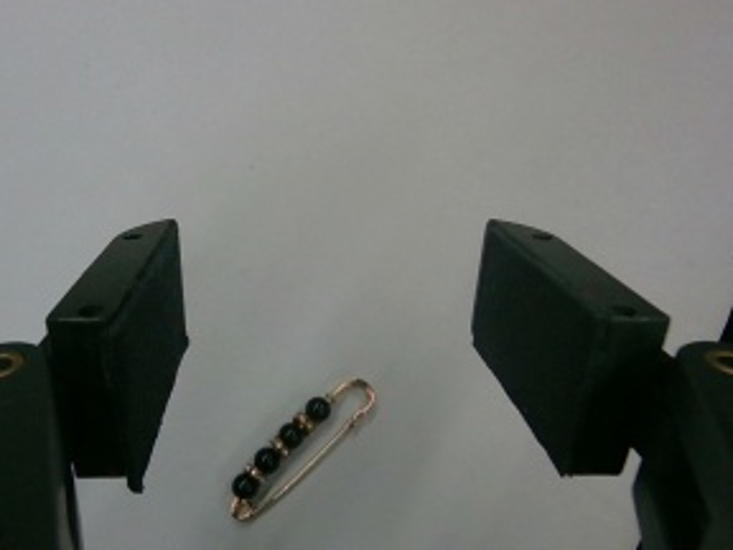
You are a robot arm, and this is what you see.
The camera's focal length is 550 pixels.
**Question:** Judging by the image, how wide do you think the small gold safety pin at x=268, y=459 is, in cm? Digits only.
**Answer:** 1.5

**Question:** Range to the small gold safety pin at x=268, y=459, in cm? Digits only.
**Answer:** 15.9

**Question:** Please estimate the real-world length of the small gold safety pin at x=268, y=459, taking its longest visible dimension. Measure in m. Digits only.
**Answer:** 0.055

